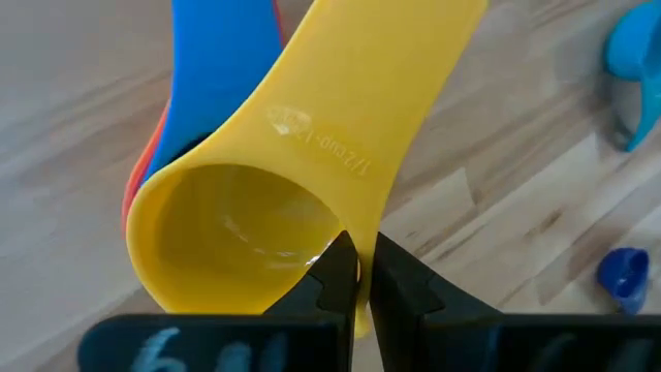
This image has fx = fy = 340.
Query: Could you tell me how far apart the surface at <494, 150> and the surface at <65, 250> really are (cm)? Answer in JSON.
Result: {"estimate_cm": 26.2}
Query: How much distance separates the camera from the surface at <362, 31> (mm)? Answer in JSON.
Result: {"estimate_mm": 69}
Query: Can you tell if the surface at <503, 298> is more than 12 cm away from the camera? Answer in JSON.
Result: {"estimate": true}
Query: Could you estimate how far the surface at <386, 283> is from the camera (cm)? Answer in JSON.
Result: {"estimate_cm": 7.6}
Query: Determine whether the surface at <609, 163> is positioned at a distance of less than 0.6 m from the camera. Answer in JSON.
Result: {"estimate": true}
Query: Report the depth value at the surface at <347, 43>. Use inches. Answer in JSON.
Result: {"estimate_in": 2.8}
